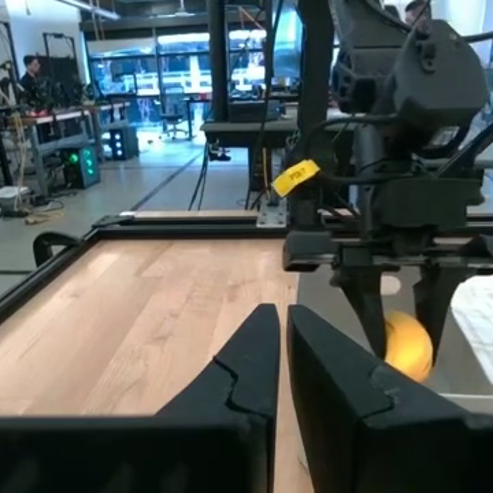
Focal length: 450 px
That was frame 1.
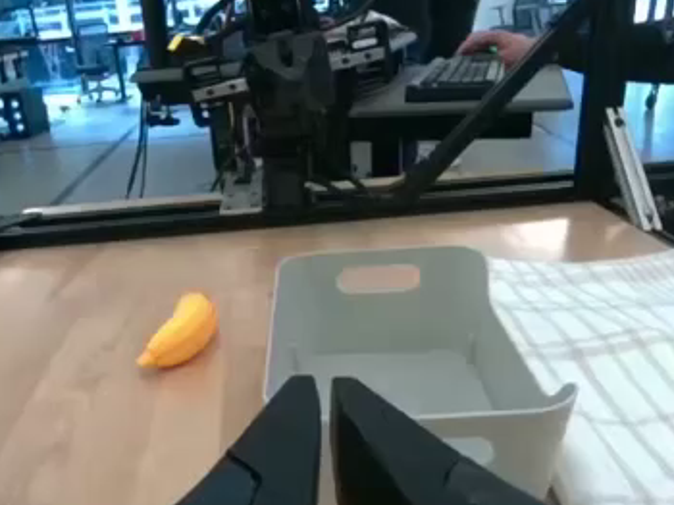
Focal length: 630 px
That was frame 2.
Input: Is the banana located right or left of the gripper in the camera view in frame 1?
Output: Right.
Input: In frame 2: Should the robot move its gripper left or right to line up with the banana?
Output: Left.
